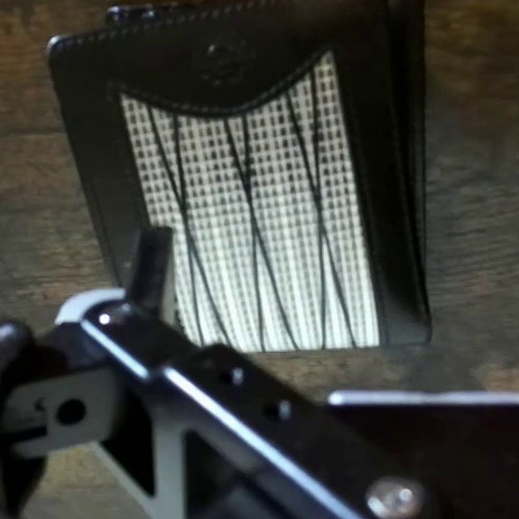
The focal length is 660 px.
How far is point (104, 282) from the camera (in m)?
0.24
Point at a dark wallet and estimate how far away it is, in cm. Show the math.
Pixel: (241, 103)
Edges: (78, 171), (422, 157)
Size in the image = √((422 - 78)² + (171 - 157)²) = 344 px
True size ≈ 9.6 cm
Distance from the camera = focal length × true size / size in the image = 660 × 9.6 / 344 = 18.4 cm
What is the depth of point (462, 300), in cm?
21.9
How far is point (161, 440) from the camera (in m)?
0.10
